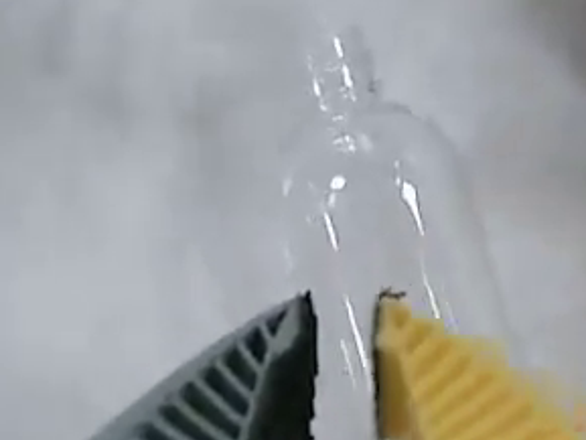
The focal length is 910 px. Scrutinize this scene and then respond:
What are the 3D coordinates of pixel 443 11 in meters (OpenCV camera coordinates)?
(0.035, -0.049, 0.209)

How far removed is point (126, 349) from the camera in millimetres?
204

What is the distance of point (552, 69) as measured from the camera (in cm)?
21.2

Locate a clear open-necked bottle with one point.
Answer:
[384,189]

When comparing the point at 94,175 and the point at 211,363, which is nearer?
the point at 211,363

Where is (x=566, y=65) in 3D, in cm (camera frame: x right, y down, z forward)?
(6.5, -3.7, 21.2)

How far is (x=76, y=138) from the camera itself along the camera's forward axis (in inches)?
7.97

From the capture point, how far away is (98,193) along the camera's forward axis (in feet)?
0.667

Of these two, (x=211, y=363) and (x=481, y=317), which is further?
(x=481, y=317)

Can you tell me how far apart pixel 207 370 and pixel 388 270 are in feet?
0.339

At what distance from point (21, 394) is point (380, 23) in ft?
0.367

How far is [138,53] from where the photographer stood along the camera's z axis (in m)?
0.203

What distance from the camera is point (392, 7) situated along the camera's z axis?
20.8cm

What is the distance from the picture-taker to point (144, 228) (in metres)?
0.204

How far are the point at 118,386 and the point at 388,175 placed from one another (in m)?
0.074

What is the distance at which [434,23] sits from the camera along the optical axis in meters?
0.209

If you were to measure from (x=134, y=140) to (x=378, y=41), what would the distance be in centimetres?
5.9

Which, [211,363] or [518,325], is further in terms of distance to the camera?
[518,325]
